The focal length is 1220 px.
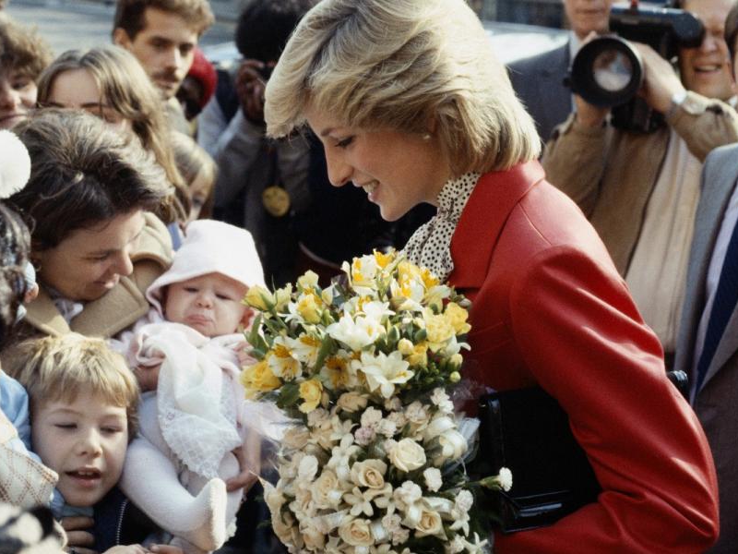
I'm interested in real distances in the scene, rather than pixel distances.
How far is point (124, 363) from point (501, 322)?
1030mm

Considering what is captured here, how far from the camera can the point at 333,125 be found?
2.37 m

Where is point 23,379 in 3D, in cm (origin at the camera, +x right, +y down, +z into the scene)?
(-78, 23, 274)

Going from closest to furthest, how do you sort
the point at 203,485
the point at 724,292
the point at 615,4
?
1. the point at 203,485
2. the point at 724,292
3. the point at 615,4

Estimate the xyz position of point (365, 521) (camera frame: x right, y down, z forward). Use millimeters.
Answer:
(-6, 419, 2097)

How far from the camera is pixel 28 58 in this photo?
12.6 ft

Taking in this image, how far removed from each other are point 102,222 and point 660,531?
1.57 meters

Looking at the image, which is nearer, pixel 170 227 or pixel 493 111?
pixel 493 111

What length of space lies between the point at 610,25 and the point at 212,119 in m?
1.89

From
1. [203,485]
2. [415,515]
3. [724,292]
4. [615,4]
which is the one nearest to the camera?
[415,515]

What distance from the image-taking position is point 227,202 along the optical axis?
196 inches

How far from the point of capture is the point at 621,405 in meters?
2.12

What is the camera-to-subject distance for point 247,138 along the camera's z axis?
4838 millimetres

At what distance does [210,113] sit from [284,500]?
3.33m

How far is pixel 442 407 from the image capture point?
83.9 inches

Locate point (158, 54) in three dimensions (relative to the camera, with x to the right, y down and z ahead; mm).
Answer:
(-824, -867, 4741)

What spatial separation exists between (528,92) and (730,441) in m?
1.71

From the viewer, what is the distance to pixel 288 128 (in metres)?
2.54

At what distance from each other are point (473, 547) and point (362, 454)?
0.82 ft

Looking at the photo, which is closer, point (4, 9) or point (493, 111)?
point (493, 111)

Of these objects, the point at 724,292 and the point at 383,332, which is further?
the point at 724,292

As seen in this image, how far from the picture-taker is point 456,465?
84.9 inches

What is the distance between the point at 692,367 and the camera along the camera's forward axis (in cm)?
371
